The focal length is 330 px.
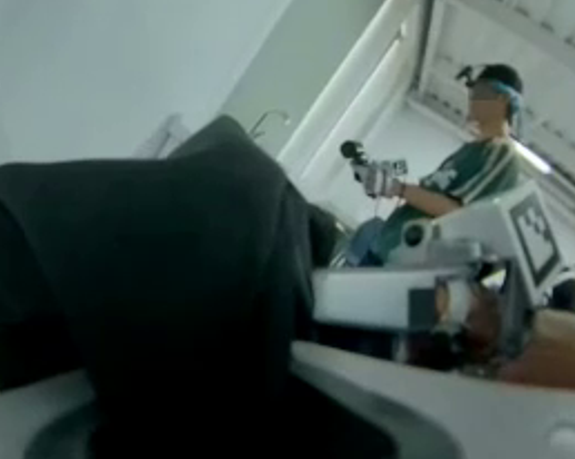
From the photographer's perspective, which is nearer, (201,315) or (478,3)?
(201,315)

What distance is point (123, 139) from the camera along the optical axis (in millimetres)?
1012

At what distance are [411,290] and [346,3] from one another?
252.4 centimetres

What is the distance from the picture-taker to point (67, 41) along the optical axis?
0.610 metres

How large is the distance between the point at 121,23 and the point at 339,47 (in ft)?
7.211

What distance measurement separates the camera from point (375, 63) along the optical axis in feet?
11.356

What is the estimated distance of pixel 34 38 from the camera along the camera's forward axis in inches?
20.97

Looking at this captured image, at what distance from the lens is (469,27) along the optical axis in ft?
10.585

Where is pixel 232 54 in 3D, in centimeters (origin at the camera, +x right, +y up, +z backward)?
(-19.9, 69.6, -121.0)

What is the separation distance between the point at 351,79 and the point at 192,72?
2.505 metres

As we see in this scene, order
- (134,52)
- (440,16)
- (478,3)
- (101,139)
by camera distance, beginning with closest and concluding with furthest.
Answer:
(134,52), (101,139), (478,3), (440,16)

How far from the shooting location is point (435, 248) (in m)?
0.239

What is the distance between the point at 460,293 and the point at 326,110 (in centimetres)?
327.1

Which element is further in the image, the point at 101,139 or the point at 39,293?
the point at 101,139

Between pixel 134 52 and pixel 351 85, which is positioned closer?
pixel 134 52

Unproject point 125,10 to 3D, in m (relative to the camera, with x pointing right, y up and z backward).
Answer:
(-0.403, 0.570, -0.686)

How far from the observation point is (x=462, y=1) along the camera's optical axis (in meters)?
2.613

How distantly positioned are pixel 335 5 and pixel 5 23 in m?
2.050

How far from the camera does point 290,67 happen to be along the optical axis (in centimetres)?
200.0

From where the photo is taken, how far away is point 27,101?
2.035 feet

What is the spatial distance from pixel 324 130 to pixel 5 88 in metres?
3.304

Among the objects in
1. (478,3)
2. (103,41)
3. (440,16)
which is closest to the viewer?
(103,41)

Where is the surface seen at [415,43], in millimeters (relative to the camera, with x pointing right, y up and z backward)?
(1703, 2276, -3845)
